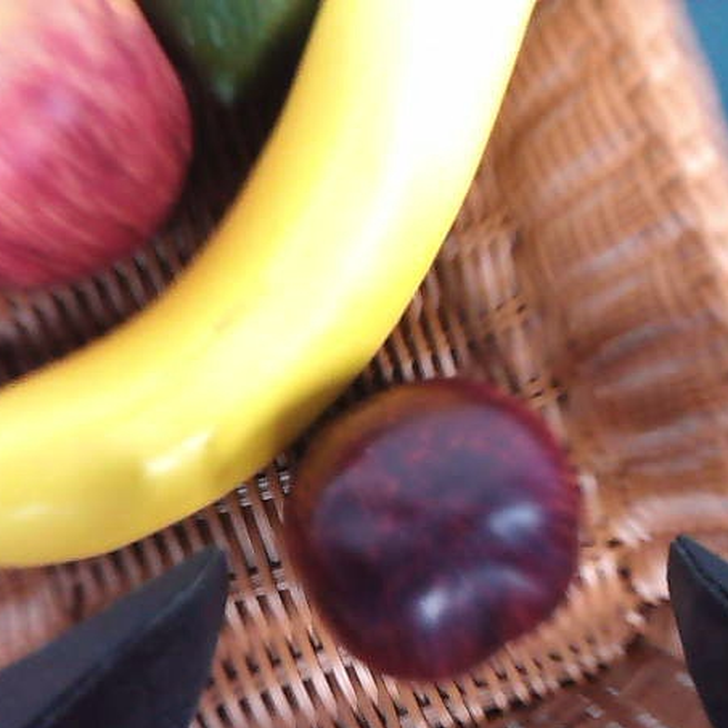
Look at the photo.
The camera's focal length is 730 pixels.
For the plum versus the banana in the camera frame, the vertical direction is down.
Which way the plum moves to reach the banana, left or right in the image: left.
Horizontal side of the fingertips where the red-pink apple appears: left
